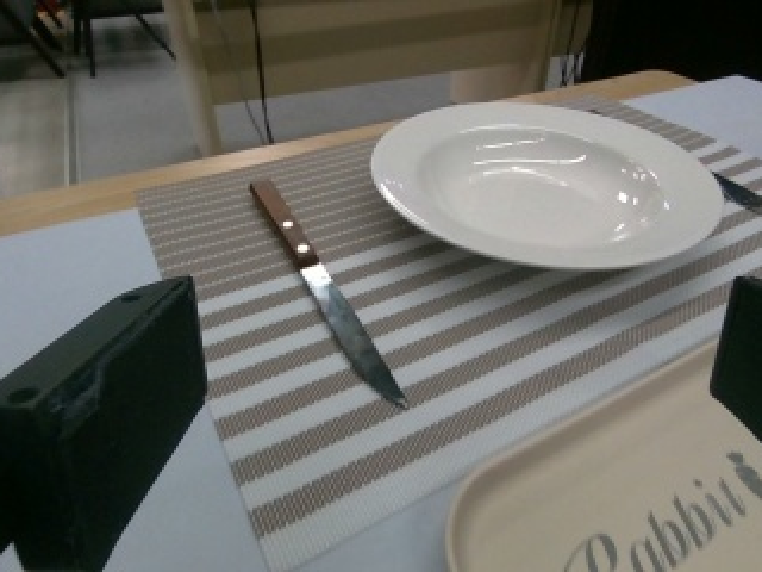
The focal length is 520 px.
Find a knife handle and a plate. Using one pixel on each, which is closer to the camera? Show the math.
Knife handle: at (270, 201), depth ≈ 33.5 cm
Plate: at (551, 187), depth ≈ 37.1 cm
Comparison: 33.5 < 37.1
Closer: knife handle
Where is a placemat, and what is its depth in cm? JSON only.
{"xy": [508, 339], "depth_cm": 25.8}
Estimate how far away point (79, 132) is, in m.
2.177
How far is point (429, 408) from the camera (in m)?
0.224
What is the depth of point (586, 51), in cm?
153.9
